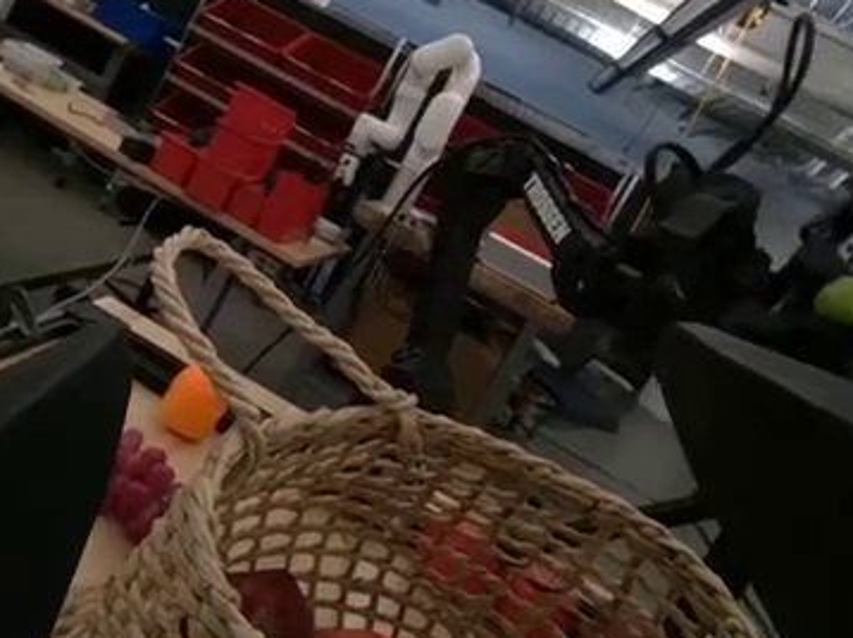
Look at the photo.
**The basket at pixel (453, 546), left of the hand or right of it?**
Right, I think.

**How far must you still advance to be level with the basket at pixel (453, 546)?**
26.5 centimetres ahead.

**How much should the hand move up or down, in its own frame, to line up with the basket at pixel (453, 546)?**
Shift 27.3 centimetres down.

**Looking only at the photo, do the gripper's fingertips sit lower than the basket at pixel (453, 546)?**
No.

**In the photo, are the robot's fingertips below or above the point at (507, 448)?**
The robot's fingertips appear above the point at (507, 448) in the photo.

